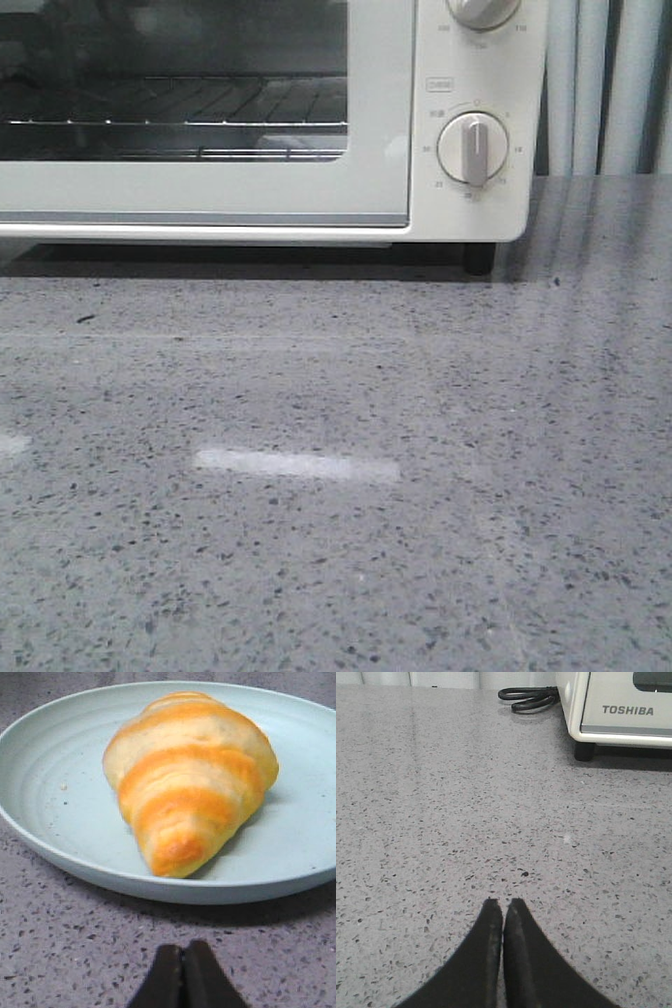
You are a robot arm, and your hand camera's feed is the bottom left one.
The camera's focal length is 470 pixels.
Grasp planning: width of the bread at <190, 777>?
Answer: 7.4 centimetres
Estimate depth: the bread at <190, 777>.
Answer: 19.6 centimetres
